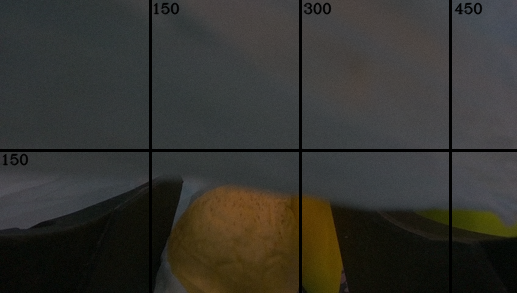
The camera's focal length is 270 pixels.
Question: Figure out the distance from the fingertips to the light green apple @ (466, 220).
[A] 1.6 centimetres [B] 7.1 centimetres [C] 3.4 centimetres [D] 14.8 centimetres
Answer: D

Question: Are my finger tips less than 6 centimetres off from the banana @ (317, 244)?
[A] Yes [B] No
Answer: A

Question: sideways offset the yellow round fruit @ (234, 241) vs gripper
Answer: 0.6 centimetres left

